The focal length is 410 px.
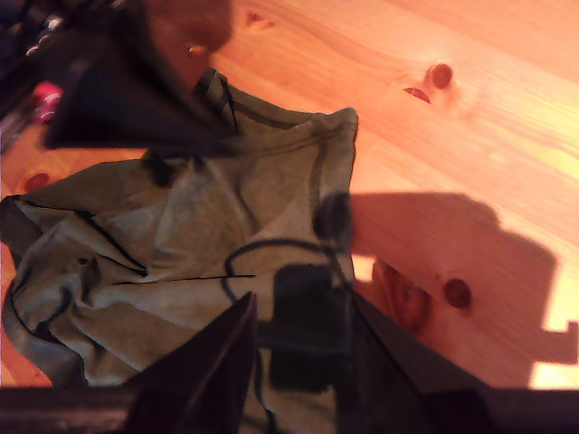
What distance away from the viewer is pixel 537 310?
0.208 meters

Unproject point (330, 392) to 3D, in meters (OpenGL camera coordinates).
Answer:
(0.020, -0.098, -0.230)

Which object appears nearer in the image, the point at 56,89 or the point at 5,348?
the point at 56,89

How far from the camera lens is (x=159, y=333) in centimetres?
26.4

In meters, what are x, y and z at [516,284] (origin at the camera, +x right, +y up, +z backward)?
(0.114, -0.035, -0.214)

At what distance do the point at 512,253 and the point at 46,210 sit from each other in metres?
0.315

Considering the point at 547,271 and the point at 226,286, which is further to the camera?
the point at 226,286

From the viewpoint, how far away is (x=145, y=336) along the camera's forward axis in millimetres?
266

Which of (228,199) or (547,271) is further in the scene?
(228,199)

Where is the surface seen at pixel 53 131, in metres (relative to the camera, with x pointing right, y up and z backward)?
(-0.112, 0.040, -0.192)

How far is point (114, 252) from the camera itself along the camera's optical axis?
0.290 m

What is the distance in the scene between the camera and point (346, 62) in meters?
0.275

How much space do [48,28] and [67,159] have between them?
18.2 cm

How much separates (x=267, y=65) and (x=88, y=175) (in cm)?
15.8

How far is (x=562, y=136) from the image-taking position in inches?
8.76

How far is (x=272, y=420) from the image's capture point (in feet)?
0.769

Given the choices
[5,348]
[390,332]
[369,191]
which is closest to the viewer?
[390,332]

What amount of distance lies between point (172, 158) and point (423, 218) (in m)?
0.178

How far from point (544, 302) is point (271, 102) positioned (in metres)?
0.204

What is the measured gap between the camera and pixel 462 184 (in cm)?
23.3

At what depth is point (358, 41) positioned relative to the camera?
0.904 ft

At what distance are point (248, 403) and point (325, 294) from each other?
0.077 metres

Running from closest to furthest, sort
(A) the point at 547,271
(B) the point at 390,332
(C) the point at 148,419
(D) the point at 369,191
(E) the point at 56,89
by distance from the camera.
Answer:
(C) the point at 148,419, (B) the point at 390,332, (E) the point at 56,89, (A) the point at 547,271, (D) the point at 369,191
